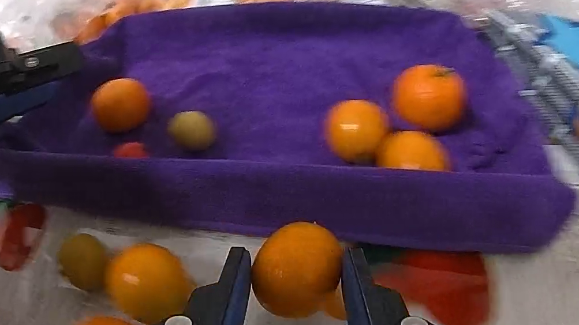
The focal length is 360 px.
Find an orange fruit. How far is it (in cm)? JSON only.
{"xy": [297, 276], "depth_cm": 10.0}
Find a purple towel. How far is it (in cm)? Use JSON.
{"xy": [290, 53], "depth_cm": 28.6}
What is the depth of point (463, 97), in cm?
19.2
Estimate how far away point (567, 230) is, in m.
0.153
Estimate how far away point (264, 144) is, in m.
0.207
